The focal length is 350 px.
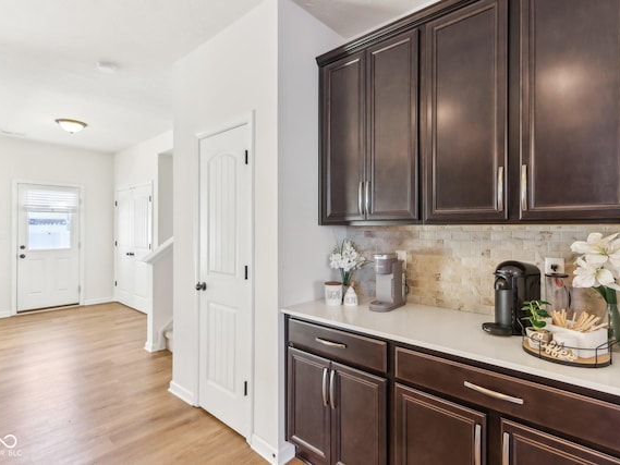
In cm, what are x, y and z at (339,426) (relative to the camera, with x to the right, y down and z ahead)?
(15, 100, 177)

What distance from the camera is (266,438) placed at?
83.3 inches

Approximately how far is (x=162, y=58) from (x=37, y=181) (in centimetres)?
426

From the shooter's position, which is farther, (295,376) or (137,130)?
(137,130)

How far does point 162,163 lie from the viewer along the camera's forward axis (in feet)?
17.8

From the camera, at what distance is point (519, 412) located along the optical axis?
122 centimetres

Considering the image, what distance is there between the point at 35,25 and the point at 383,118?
2.45 metres

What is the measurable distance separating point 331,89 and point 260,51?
49cm

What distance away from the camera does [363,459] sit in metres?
1.67

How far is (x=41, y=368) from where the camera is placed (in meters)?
3.43

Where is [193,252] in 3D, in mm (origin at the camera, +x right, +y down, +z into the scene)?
(-900, 152, 2705)

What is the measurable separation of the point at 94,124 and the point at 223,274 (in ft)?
11.9

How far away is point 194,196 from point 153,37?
117 centimetres

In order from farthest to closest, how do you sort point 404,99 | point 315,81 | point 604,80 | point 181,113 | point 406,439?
1. point 181,113
2. point 315,81
3. point 404,99
4. point 406,439
5. point 604,80

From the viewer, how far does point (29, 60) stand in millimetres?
2921

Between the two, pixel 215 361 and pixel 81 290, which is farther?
pixel 81 290

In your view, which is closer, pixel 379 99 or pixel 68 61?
pixel 379 99

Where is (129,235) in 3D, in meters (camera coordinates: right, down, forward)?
(-3.11, 0.06, 6.06)

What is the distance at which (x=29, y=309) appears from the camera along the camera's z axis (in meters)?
5.64

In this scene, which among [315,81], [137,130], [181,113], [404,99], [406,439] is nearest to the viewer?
[406,439]

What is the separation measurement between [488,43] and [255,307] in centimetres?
189

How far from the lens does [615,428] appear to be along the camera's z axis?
1046mm

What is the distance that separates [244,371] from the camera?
228 centimetres
